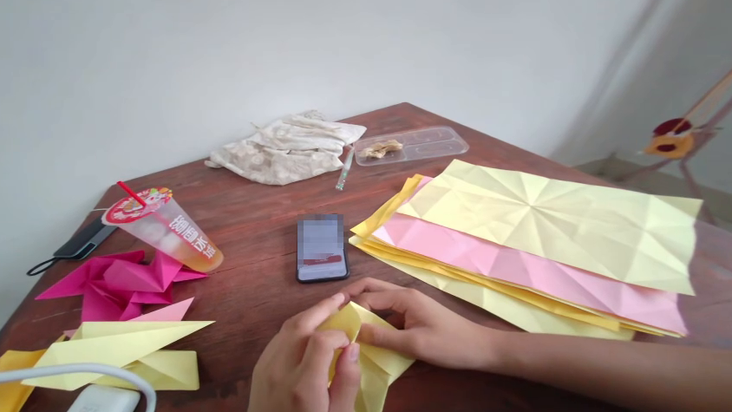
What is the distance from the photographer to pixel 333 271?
357 mm

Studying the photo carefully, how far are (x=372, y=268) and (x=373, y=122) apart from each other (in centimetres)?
58.5

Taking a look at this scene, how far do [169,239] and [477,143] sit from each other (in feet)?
2.036

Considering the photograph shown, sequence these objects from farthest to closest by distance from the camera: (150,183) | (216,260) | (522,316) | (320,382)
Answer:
1. (150,183)
2. (216,260)
3. (522,316)
4. (320,382)

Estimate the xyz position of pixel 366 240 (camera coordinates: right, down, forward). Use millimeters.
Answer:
(-2, 66, 395)

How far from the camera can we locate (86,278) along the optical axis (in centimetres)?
36.0

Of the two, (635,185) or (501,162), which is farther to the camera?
(635,185)

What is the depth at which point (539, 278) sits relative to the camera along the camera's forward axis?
1.105 feet

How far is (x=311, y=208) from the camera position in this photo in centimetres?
48.9

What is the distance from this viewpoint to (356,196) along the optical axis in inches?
19.98

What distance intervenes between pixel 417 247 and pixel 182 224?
312 millimetres

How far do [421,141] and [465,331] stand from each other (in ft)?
1.706

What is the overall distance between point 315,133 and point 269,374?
62.0cm

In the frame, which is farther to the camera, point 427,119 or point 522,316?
point 427,119

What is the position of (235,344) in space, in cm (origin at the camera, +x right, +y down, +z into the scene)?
(-15.5, 22.2, 29.2)

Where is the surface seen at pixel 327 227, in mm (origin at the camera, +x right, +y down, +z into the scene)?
(-62, 44, 420)

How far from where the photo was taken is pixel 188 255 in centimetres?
36.9

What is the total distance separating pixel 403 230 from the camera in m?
0.405

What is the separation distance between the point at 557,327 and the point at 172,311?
0.431 meters

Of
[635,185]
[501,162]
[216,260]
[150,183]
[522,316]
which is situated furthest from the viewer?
[635,185]

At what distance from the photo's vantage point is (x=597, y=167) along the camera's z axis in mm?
1470

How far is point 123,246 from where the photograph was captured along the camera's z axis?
1.518 feet

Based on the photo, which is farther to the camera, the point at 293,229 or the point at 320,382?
the point at 293,229
